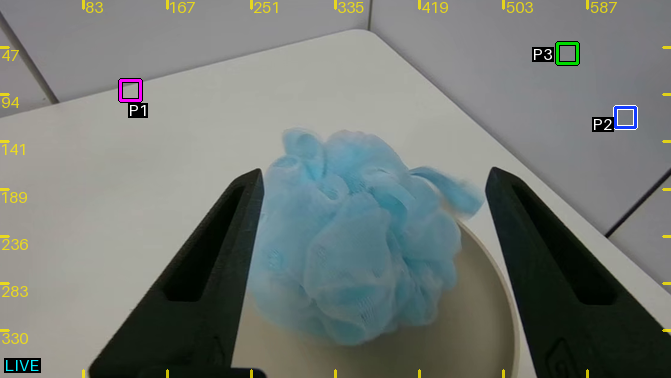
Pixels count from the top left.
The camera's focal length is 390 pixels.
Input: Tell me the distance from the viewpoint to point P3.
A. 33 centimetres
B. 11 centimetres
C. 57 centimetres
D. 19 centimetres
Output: A
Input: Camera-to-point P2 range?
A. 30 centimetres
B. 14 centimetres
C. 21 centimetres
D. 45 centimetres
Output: A
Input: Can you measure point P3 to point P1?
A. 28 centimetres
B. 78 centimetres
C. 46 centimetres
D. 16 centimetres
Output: C
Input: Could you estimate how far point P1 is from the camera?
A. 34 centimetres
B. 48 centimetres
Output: B
